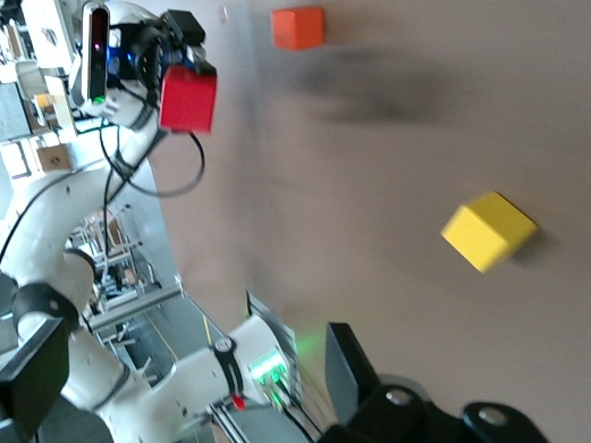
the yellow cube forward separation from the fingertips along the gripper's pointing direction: 9 inches
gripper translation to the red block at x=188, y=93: Left: 1 inch; up: 4 inches; forward: 13 inches
